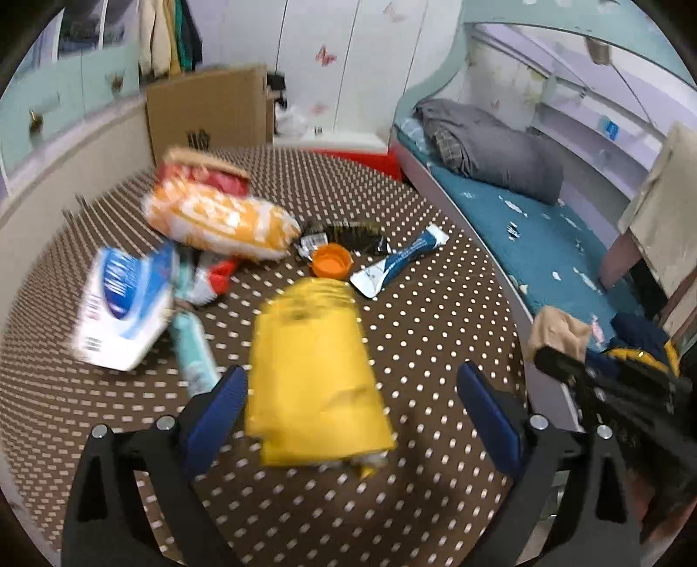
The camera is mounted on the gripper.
Question: What's the depth to the red bag near (205, 177)?
Answer: Around 198 millimetres

Question: Taking depth into account, what's the distance between the dotted brown tabletop near (436, 331) and point (508, 237)?
Answer: Around 863 millimetres

Question: quick check: the dark wrapper near (348, 235) or point (455, 422) closer to cam?
Answer: Point (455, 422)

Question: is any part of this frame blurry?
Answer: Yes, the near parts and the edges look soft.

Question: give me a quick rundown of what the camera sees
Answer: A gripper is reaching over a table with a brown, white-dotted cover, with assorted wrappers and packets and an orange cap lying on it. A cardboard box stands at the back of the table. To the right is a bed with teal bedding and a grey pillow, with shelves along the wall behind it.

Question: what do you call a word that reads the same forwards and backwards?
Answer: It's called a palindrome.

